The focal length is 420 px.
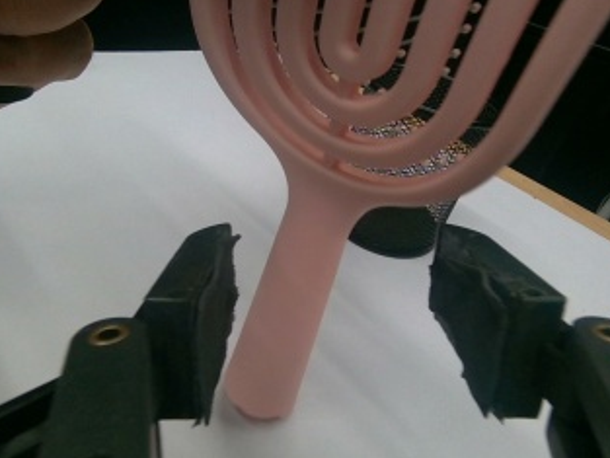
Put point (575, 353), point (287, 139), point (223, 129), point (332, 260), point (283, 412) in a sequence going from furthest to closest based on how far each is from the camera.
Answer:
point (223, 129) > point (283, 412) > point (332, 260) > point (287, 139) > point (575, 353)

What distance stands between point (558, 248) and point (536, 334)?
1.019ft

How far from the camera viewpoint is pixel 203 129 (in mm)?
360

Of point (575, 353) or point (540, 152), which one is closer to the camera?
point (575, 353)

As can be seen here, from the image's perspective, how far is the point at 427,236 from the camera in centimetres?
28.3

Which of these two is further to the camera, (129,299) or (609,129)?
(609,129)

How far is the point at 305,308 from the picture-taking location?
0.144m

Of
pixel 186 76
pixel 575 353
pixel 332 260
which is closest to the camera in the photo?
pixel 575 353

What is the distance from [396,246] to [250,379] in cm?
15.1

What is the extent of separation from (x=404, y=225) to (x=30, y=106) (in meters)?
0.293

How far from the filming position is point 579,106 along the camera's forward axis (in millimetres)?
1429

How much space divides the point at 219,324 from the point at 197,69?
448 millimetres

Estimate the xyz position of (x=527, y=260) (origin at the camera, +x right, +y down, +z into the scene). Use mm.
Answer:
(165, 23, 315)

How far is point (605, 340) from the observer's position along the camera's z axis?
65 millimetres

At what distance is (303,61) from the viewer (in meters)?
0.099

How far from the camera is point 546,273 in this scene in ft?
1.002

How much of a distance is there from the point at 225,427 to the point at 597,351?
0.140m

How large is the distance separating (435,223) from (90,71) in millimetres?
344

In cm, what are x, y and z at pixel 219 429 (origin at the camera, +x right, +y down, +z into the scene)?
(-3.3, 7.8, 16.3)

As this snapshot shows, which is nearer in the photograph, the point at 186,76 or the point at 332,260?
the point at 332,260

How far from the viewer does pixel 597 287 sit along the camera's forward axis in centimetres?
30.6

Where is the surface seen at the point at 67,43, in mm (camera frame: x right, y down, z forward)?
(-66, -51, 115)

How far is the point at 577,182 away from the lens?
1499mm
